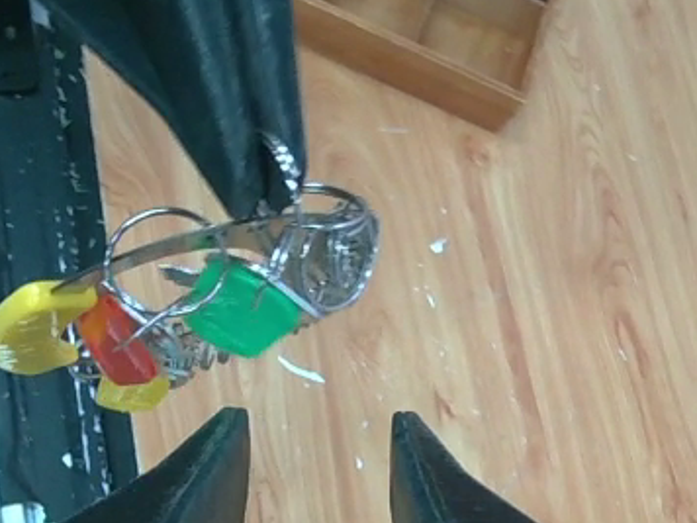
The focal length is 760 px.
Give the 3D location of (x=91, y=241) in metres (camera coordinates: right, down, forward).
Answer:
(-0.166, -0.012, 0.495)

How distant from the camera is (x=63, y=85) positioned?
20.71 inches

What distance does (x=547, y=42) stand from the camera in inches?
25.13

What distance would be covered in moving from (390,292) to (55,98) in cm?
26.1

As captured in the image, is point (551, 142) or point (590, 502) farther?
point (551, 142)

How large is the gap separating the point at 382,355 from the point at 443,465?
1.340 feet

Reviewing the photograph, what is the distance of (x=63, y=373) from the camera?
0.47m

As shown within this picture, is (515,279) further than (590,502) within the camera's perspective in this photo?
Yes

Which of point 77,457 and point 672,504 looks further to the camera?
point 672,504

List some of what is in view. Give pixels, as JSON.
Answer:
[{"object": "keyring", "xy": [296, 237]}]

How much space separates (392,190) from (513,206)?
9.5cm

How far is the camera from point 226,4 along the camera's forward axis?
0.13 metres

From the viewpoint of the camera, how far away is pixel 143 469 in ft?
1.49

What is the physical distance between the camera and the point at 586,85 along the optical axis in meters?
0.63

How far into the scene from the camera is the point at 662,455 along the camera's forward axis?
54.0 cm

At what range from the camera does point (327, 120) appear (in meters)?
0.56

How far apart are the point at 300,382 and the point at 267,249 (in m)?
0.36

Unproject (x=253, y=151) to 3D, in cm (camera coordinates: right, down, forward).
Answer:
(-1.6, -1.9, 13.4)
